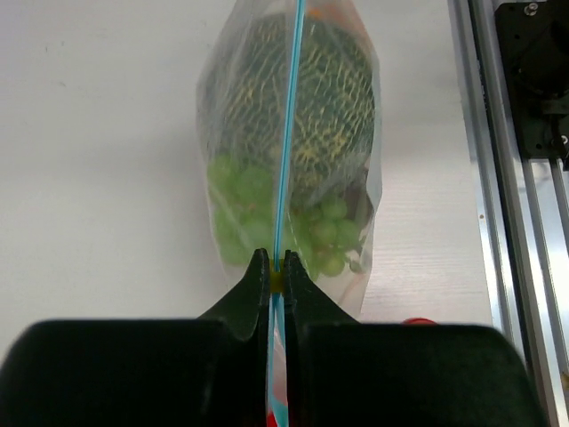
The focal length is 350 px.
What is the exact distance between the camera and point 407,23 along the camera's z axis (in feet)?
1.394

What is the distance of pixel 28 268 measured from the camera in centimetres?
36.4

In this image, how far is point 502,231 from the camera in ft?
1.191

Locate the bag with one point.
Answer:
[223, 133]

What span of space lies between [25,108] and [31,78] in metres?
0.041

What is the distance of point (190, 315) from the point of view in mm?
346

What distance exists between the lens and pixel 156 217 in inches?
14.69

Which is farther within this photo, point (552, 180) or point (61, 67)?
point (61, 67)

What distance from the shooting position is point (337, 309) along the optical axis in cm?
8.5

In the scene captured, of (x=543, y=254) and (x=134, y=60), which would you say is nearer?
(x=543, y=254)

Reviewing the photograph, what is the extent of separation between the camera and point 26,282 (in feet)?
1.180

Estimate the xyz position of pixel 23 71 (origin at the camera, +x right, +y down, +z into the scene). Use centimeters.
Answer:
(-32.7, -18.1, 42.7)

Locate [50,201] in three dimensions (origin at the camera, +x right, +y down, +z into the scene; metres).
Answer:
(-0.262, -0.017, 0.382)

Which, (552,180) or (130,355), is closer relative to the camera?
(130,355)

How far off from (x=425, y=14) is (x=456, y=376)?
0.503m

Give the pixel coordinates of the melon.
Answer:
(329, 98)

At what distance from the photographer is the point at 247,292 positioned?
0.098 m

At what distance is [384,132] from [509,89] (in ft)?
0.504

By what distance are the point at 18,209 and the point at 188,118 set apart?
0.699ft
